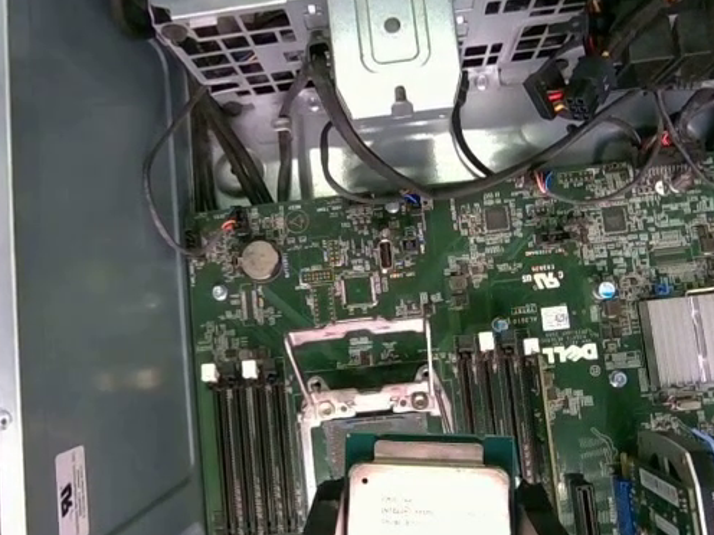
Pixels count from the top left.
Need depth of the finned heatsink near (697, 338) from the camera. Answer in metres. Around 0.266m.
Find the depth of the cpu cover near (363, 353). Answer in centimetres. Roughly 28.9cm from the viewpoint.
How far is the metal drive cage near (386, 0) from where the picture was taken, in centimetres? That's 22.1cm.
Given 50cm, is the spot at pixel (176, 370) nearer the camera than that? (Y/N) Y
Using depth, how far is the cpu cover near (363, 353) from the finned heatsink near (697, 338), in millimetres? That's roughly 159mm.
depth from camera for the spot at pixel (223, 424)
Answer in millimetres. Maybe 287mm.
